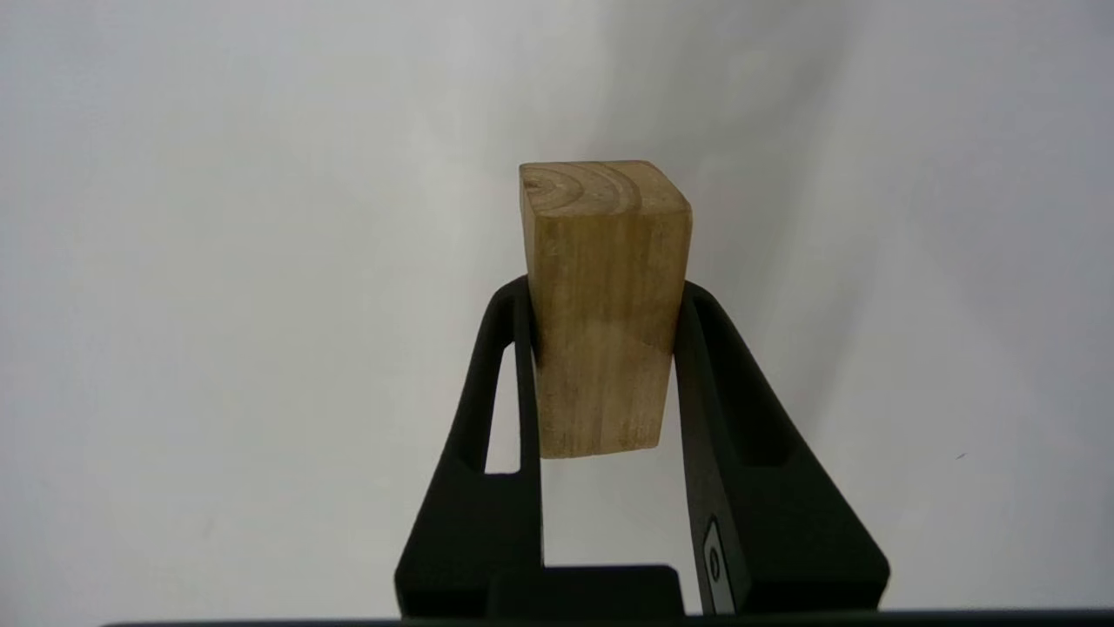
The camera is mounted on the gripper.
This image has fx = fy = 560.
The physical width of the thick light-brown wooden block near x=605, y=207 comes out to 2.8 centimeters.
The maximum extent of the thick light-brown wooden block near x=605, y=207 is roughly 6.2 centimeters.
